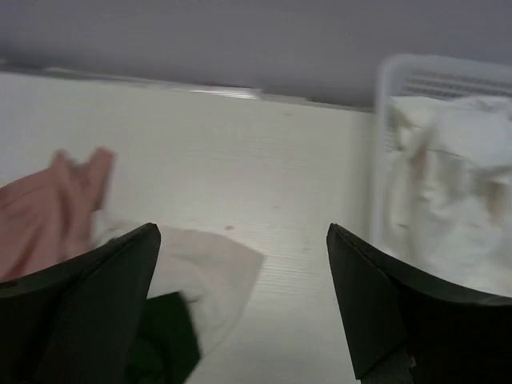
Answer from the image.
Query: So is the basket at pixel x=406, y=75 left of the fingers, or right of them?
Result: right
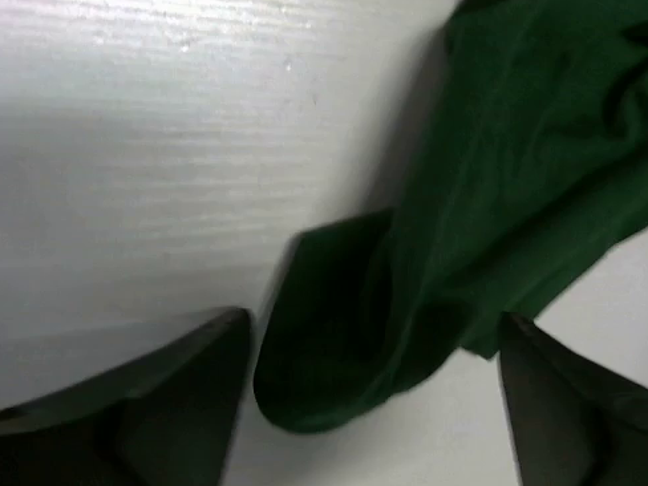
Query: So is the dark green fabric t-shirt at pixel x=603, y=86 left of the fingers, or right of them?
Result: right
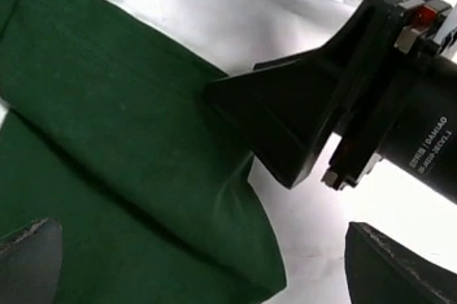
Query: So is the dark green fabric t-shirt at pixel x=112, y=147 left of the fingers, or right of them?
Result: left
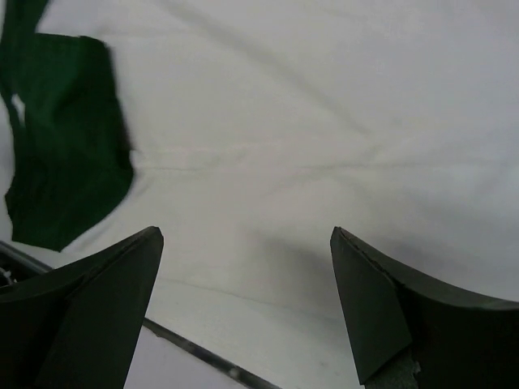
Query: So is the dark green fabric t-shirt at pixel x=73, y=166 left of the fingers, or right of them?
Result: left
